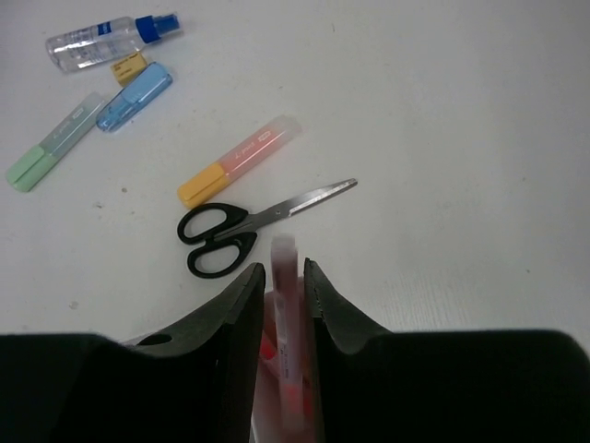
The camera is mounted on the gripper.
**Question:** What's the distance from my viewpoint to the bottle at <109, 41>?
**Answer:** 347 millimetres.

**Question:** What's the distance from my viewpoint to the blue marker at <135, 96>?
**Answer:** 343 millimetres.

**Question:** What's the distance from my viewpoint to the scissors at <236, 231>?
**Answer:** 306 millimetres.

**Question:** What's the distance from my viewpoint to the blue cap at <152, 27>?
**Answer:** 350 millimetres.

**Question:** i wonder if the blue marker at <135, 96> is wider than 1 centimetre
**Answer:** Yep.

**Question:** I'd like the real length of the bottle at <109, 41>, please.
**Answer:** 129 millimetres.

